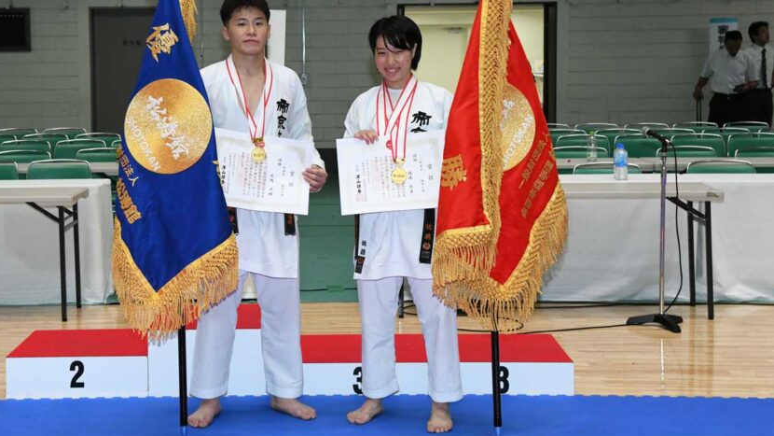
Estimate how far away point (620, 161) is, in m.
5.848
